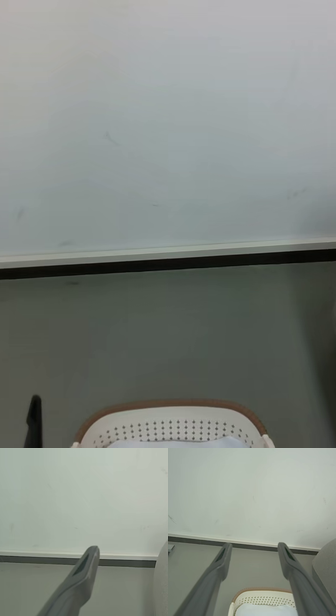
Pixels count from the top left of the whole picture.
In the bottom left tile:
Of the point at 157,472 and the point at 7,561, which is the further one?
the point at 7,561

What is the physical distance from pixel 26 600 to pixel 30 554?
21.7 centimetres

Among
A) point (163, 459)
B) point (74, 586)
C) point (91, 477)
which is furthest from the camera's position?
point (91, 477)

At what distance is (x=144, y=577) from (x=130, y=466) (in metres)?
0.443

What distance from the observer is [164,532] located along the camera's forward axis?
0.676m

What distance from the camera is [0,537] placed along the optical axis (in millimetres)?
873

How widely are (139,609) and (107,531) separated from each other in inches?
12.58

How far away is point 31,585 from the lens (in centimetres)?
78.3

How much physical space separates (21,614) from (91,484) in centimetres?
50.0

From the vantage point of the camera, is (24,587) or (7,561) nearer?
(24,587)

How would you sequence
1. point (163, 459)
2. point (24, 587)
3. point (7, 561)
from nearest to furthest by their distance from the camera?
point (163, 459) < point (24, 587) < point (7, 561)

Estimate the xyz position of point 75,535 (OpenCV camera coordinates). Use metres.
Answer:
(-0.032, 0.014, 0.781)

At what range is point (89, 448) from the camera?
594 millimetres

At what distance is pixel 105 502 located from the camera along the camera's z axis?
67.4 centimetres

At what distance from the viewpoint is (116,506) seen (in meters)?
0.670

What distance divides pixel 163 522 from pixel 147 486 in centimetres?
16.6

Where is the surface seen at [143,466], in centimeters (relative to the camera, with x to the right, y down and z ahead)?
(19.6, -22.4, 57.2)

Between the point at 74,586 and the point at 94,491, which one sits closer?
the point at 74,586

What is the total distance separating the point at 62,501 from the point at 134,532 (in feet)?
0.999

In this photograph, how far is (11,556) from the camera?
905mm

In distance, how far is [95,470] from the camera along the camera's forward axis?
624mm

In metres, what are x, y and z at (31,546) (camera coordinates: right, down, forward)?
(-0.220, 0.061, 0.863)

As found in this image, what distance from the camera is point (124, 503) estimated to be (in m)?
0.656
